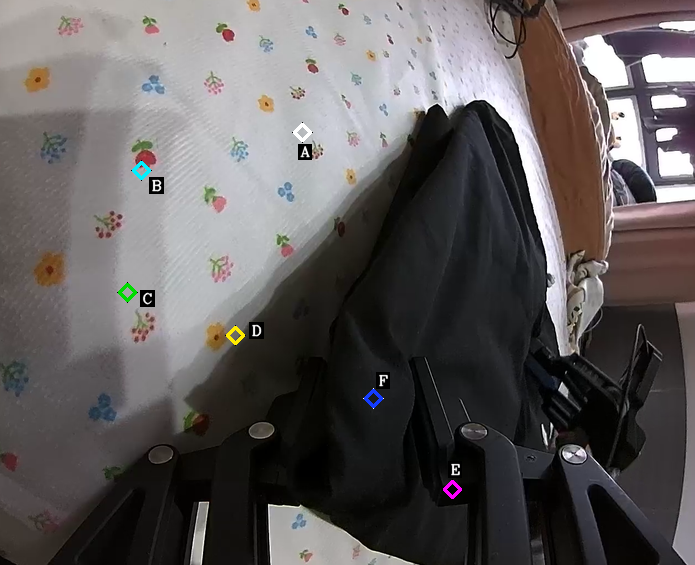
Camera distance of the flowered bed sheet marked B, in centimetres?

~7.2 centimetres

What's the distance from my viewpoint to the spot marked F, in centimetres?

~9.7 centimetres

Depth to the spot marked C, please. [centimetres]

~7.1 centimetres

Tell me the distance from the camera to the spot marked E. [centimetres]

~6.4 centimetres

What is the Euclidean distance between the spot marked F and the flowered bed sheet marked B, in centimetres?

~9.1 centimetres

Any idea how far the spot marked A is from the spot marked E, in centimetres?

~12.0 centimetres

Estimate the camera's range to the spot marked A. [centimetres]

~11.4 centimetres

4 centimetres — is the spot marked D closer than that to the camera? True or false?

false

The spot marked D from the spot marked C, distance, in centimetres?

~3.5 centimetres

